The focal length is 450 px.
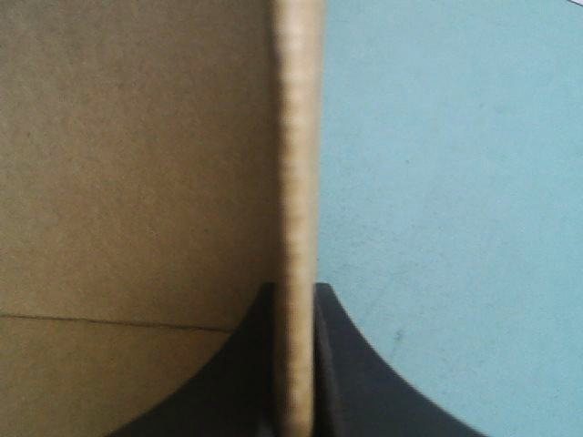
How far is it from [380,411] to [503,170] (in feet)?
1.24

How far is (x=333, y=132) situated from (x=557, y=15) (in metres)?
0.25

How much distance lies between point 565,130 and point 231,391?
433 mm

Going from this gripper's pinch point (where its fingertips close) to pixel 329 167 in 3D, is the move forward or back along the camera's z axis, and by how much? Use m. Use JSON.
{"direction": "forward", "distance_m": 0.264}

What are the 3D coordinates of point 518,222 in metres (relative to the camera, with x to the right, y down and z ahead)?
(0.195, 0.022, 0.388)

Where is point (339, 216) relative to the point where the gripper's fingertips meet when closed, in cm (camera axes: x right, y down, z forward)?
(4.0, -1.6, 25.6)

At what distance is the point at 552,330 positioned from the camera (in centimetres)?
37.0

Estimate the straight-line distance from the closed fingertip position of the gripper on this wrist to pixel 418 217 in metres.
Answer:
0.28

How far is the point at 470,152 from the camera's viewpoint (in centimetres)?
39.8

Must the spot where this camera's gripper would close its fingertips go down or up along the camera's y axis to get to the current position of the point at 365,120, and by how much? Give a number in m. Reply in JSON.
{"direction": "up", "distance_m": 0.100}

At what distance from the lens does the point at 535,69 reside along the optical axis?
1.375 feet

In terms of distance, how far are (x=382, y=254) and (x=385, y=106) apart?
13.1cm

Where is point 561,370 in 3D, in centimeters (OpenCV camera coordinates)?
(21.7, 13.9, 36.3)

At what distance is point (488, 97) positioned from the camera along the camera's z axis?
410mm

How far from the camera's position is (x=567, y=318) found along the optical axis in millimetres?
373

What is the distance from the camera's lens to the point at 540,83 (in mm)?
417

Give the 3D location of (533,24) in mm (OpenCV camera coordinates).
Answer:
(229, -163, 429)

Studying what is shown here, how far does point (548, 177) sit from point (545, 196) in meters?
0.02

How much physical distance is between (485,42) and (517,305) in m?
0.24

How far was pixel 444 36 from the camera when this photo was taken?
41.9 cm

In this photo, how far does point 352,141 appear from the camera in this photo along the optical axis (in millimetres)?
392

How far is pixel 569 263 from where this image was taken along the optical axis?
38.3 cm
